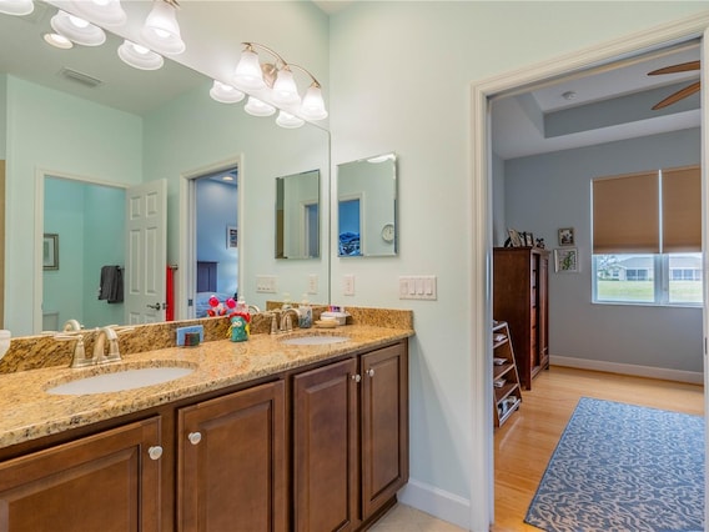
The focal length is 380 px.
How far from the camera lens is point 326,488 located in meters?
1.47

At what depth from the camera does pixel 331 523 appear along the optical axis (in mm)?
1488

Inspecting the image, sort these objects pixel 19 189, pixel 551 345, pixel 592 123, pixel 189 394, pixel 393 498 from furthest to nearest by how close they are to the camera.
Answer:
1. pixel 551 345
2. pixel 592 123
3. pixel 393 498
4. pixel 19 189
5. pixel 189 394

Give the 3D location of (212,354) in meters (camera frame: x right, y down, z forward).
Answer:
(-0.55, 0.34, 1.43)

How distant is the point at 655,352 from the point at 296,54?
16.1 ft

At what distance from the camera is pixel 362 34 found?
7.41 ft

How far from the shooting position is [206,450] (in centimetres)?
105

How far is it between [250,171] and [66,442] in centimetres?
155

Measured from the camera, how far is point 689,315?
14.0 ft

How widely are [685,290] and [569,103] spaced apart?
2.44 m

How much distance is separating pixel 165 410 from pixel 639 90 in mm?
5025

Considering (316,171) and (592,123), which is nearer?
(316,171)

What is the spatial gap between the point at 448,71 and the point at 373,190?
71 centimetres

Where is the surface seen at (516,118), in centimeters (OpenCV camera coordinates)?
(164, -151, 391)

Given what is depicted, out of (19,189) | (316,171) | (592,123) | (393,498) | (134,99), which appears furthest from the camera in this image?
(592,123)

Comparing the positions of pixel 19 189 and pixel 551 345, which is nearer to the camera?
pixel 19 189

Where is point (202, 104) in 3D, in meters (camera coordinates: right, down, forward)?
(-0.71, -0.76, 1.74)

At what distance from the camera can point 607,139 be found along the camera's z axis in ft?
15.0

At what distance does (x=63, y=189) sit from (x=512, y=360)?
3.43 m

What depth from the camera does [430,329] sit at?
1970mm

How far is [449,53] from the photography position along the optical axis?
1.93 m

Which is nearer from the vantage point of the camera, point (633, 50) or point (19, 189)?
point (19, 189)

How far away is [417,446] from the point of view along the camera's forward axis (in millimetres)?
1993
